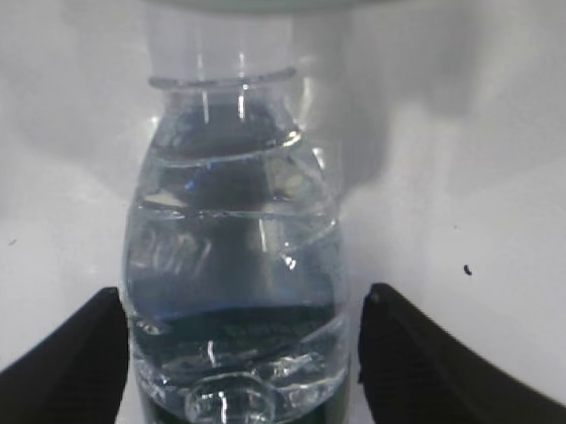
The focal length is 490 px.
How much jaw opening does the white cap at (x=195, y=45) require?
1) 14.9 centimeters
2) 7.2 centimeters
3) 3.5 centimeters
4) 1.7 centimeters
4
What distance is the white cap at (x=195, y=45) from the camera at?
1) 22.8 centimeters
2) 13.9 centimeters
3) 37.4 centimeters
2
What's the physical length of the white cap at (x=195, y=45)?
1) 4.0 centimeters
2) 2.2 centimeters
1
